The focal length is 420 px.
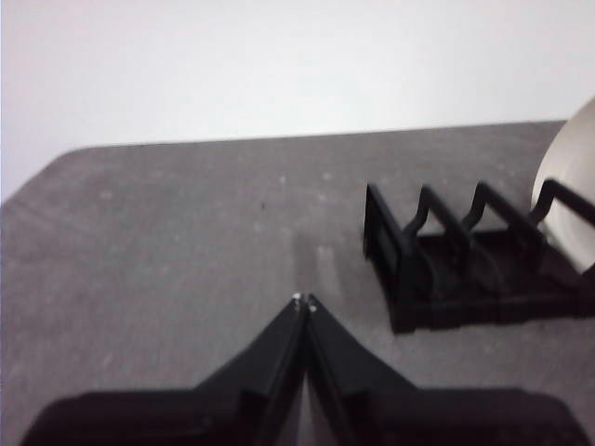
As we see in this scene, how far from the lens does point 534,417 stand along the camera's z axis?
0.05 meters

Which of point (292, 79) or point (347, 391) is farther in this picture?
point (292, 79)

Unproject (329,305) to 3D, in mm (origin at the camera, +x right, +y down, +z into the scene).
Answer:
(21, 69, 358)

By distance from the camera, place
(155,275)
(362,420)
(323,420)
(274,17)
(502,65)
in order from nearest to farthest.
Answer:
(362,420)
(323,420)
(155,275)
(274,17)
(502,65)

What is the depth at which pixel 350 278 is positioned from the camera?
1.280 feet

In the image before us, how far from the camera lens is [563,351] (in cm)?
30.6

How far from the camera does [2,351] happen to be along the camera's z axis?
1.054 feet

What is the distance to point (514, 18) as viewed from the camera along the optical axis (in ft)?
2.31

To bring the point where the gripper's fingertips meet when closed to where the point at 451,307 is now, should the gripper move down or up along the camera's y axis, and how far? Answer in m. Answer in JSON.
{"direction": "down", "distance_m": 0.036}

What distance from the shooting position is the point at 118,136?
0.74m

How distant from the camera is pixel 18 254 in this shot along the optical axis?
17.51 inches

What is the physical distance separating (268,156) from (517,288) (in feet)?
1.46

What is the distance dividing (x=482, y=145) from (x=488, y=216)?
251mm

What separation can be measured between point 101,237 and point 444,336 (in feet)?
1.21

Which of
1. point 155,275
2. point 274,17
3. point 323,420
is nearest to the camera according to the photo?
point 323,420

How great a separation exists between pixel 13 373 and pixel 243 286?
0.590 ft

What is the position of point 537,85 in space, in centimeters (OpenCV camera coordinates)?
(42.1, -25.1, 76.7)

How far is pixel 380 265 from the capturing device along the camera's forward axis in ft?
1.25

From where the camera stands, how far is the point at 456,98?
0.76 metres

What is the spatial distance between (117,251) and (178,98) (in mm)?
367

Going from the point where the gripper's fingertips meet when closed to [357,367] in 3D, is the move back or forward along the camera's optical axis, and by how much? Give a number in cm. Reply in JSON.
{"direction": "back", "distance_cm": 4.6}

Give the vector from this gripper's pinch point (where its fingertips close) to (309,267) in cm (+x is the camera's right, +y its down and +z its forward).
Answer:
(0.5, 1.5, 27.5)

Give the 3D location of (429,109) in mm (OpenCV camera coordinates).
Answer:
(226, -208, 770)

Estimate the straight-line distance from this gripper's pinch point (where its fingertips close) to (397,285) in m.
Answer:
0.19

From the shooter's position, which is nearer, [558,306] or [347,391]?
[347,391]

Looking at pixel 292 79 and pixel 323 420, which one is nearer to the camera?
pixel 323 420

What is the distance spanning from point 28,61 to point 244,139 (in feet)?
1.17
